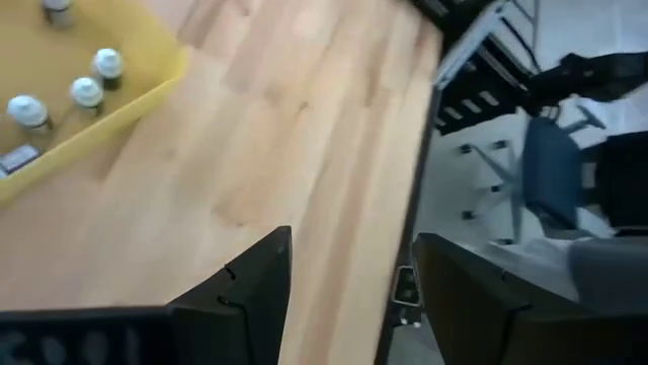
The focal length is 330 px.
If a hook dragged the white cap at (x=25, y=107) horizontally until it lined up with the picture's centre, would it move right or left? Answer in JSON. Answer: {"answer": "right"}
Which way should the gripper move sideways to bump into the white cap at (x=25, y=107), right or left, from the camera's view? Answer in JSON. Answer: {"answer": "left"}
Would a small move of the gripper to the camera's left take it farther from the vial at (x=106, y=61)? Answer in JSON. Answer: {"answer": "no"}
